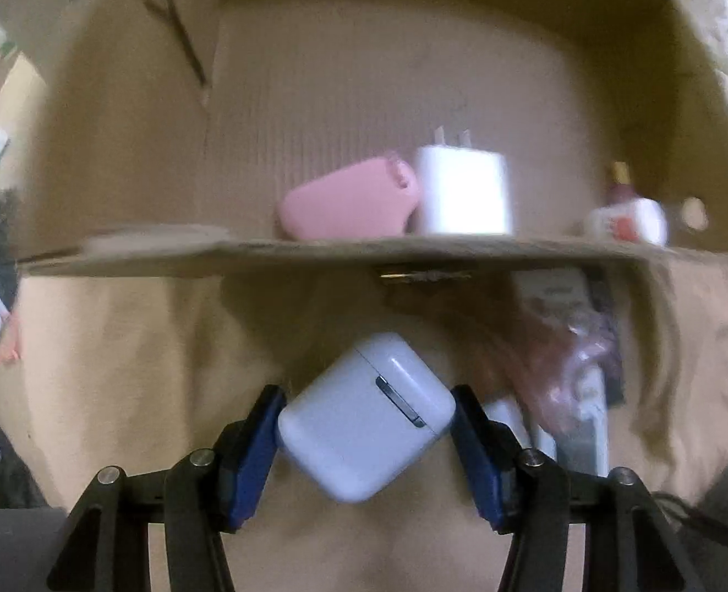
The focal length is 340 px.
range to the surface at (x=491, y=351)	0.14 m.
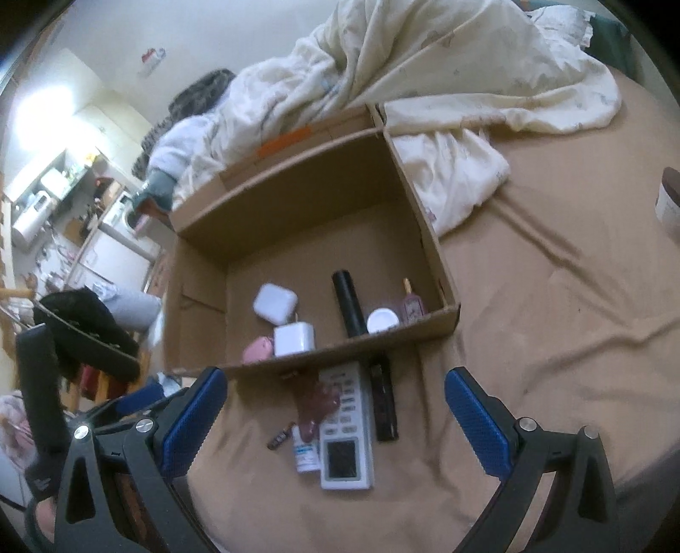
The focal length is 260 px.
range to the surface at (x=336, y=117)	0.34 m.
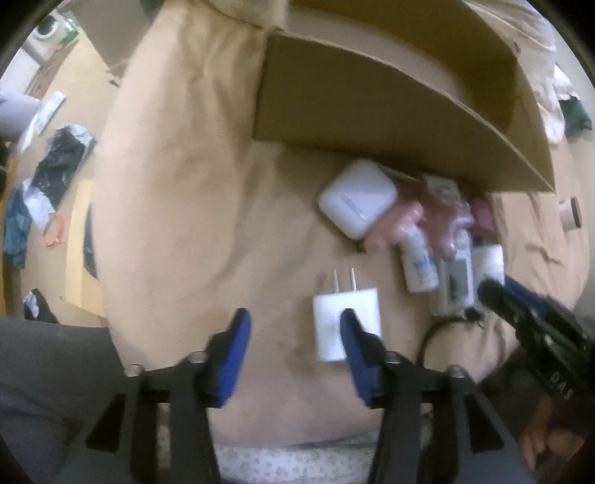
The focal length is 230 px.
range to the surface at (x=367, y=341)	0.09 m.
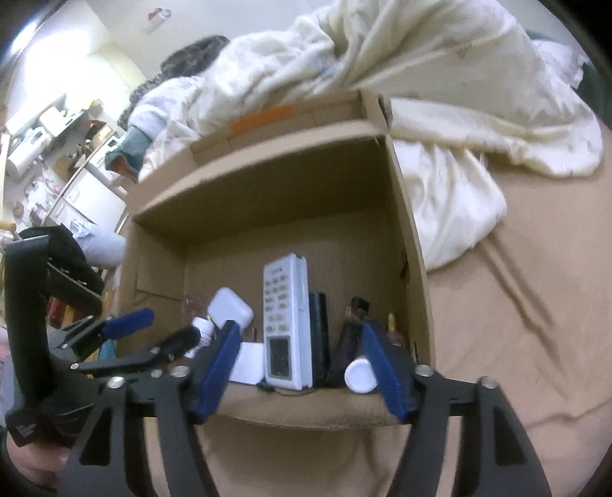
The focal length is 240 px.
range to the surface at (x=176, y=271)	0.28 m.
